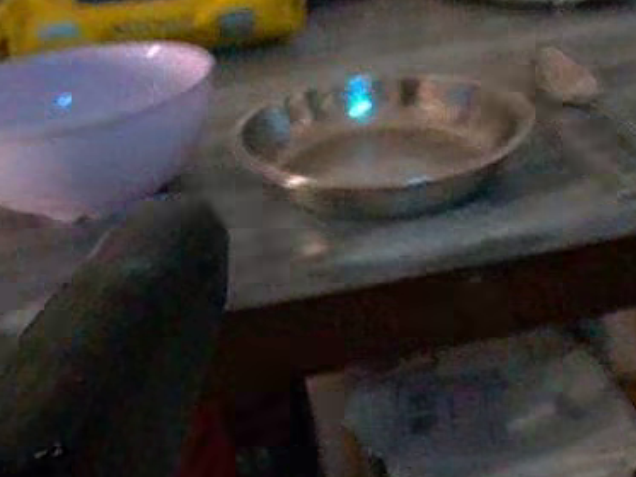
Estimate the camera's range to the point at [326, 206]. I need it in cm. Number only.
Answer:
33.2
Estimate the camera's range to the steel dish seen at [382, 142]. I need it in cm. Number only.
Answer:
39.7
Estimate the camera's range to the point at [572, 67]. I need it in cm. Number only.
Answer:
44.9
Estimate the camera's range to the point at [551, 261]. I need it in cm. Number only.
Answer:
33.0
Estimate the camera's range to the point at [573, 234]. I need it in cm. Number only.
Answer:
32.2
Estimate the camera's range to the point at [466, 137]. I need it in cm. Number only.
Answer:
38.6
